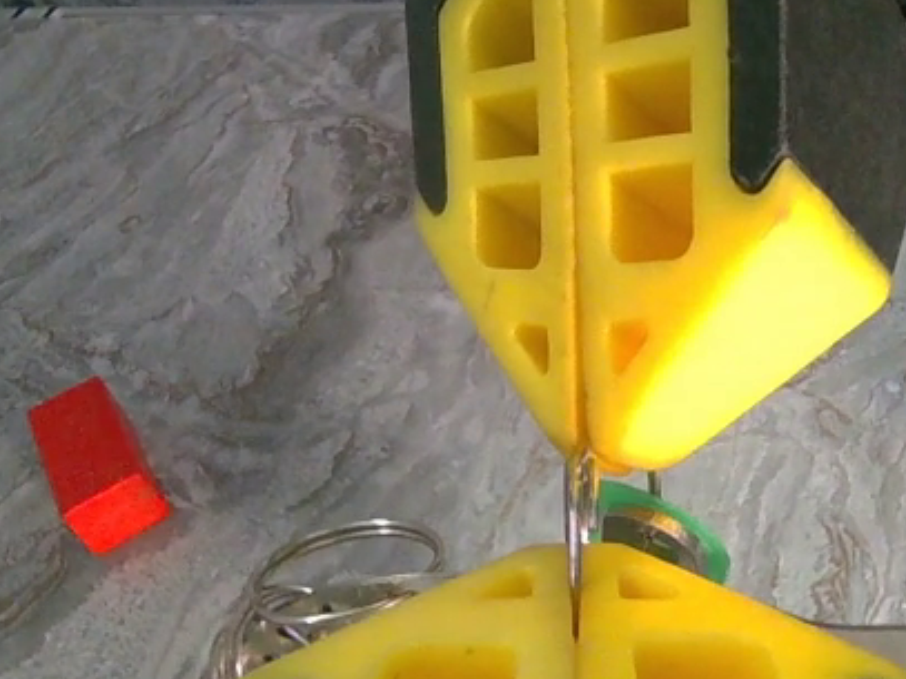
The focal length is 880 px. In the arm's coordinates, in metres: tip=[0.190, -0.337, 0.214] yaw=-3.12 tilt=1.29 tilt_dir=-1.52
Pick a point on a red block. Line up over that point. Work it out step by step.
Red block: pixel (110, 499)
Spot straight below the gripper: below the image
Offset right in the image ≈ -0.183 m
Offset up in the image ≈ 0.130 m
Image right, in the arm's axes = (cos(yaw), sin(yaw)) = (cos(-3.12), sin(-3.12)) = (-1.000, -0.022)
Image up, in the arm's axes = (-sin(yaw), cos(yaw)) = (0.022, -1.000)
Move = offset right · image right + offset up · image up = -0.183 · (-1.000, -0.022) + 0.130 · (0.022, -1.000) = (0.186, -0.126) m
New position = tip + move = (0.190, -0.337) + (0.186, -0.126) = (0.376, -0.463) m
Distance to move = √(0.186² + (-0.126)²) = 0.225 m
Lined up before moving (within 0.02 m)? 0.225 ≥ 0.02, so no
